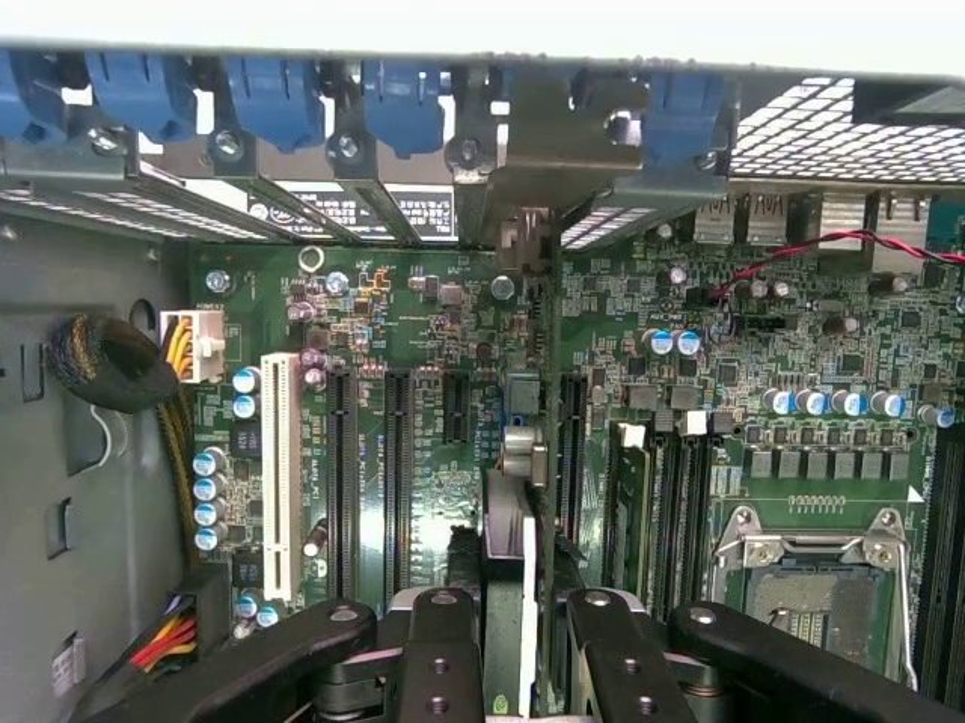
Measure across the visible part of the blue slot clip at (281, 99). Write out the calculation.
Physical size ~ 1.3 cm
Opposite edges: (233, 109), (317, 92)
Size in the image = sqrt((317 - 233)**2 + (109 - 92)**2) = 86 px
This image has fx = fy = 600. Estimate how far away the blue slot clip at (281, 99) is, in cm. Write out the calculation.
Depth = focal length * physical size / size in the image = 600 * 1.3 / 86 = 9.1 cm
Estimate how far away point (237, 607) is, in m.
0.212
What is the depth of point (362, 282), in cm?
21.0
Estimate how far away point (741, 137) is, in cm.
13.7
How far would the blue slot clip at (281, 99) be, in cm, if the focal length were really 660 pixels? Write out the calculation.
Depth = focal length * physical size / size in the image = 660 * 1.3 / 86 = 10.0 cm
